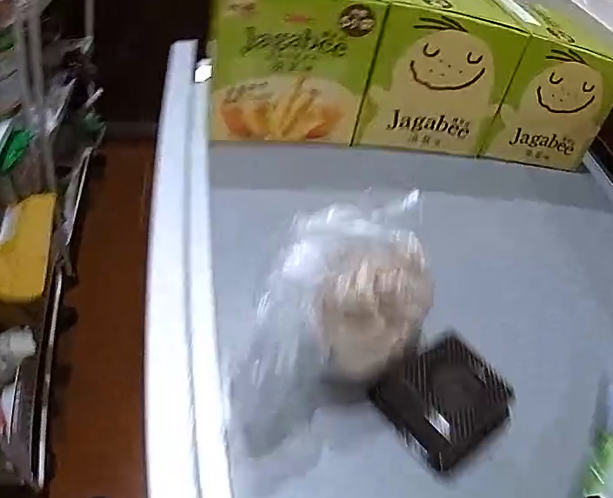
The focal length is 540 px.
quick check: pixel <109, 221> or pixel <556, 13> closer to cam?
pixel <556, 13>
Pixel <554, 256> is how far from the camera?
33.7 centimetres
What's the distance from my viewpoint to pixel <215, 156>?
35.3 centimetres
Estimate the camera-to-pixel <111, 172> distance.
145.3 centimetres
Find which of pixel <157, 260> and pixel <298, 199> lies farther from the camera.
pixel <298, 199>
